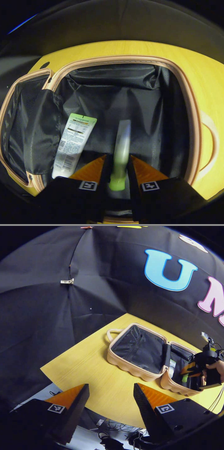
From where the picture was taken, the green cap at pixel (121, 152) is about 13 cm away.
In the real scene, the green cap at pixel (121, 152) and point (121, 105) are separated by 10 cm, point to point.
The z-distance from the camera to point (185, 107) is 11 cm.
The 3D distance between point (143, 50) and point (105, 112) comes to 27 cm.
